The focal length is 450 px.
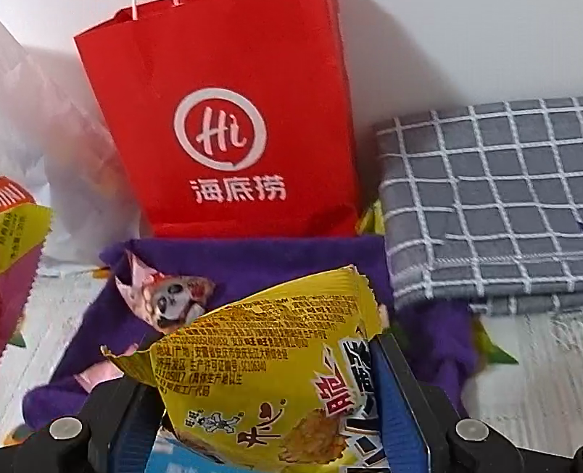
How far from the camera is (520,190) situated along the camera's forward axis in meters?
0.400

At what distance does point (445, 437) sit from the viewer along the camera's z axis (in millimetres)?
74

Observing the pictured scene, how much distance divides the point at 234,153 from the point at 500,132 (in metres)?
0.282

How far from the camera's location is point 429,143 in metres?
0.451

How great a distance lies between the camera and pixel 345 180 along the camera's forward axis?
0.408m

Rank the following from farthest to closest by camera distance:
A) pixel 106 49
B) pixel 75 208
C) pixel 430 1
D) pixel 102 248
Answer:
pixel 102 248
pixel 75 208
pixel 430 1
pixel 106 49

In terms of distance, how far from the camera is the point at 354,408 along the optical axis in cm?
9.7

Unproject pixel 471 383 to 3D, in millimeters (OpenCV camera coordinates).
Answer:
(143, 116, 320)

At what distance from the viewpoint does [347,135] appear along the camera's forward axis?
0.382 m

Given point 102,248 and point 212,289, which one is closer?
point 212,289

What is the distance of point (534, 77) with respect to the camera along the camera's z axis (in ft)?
1.403

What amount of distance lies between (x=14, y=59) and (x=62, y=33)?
10.4 cm

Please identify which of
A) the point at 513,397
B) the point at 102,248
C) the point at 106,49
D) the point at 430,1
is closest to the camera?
the point at 513,397

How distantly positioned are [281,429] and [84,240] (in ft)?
1.440

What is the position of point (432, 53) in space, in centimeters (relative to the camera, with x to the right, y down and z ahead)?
(15.3, -19.4, 43.3)

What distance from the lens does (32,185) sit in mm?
408

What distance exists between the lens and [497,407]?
300mm

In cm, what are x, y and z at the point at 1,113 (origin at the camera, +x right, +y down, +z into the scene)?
(-27.9, -11.9, 35.3)

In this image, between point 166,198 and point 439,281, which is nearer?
point 439,281

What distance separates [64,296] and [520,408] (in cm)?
48.6

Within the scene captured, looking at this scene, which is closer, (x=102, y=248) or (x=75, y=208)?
(x=75, y=208)

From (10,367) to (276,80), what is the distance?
40.0 centimetres

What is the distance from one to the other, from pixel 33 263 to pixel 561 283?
0.376 m
